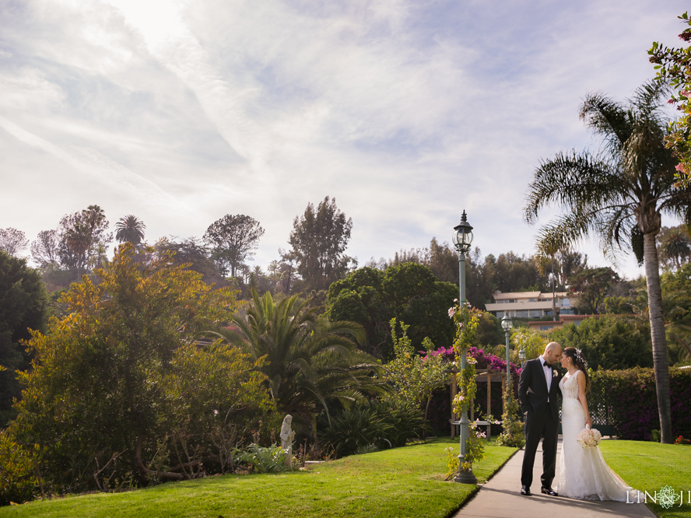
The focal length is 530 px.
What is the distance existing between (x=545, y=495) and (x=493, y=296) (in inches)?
2576

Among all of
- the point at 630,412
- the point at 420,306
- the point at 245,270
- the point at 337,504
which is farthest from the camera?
the point at 245,270

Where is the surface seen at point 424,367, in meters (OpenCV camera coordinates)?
(2.92, 4.02, 19.70)

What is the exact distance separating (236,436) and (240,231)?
6103 centimetres

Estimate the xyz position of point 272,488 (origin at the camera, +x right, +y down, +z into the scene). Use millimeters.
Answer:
(-992, 3127, 7281)

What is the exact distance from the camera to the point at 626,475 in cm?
844

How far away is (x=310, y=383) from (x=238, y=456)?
229 inches

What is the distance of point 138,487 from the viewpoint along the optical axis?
398 inches

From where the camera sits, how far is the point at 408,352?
2026 cm

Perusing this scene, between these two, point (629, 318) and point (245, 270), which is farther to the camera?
point (245, 270)

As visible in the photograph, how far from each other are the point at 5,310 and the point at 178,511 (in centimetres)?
2807

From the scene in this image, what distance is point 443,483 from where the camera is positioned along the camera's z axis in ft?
25.2

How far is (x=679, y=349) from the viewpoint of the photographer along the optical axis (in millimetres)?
33191

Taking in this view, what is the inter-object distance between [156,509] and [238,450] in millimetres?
5118

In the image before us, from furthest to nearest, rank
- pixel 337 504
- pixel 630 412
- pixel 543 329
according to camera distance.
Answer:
1. pixel 543 329
2. pixel 630 412
3. pixel 337 504

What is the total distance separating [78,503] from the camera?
6.34 m

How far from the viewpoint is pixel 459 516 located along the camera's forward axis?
5.78 metres

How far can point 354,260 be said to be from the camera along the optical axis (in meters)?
57.8

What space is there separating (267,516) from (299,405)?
37.3 feet

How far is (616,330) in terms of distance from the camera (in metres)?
31.1

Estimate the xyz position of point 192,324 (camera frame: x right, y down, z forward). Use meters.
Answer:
(-3.45, 1.48, 12.06)

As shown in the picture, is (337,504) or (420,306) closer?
(337,504)

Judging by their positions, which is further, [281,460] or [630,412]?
[630,412]
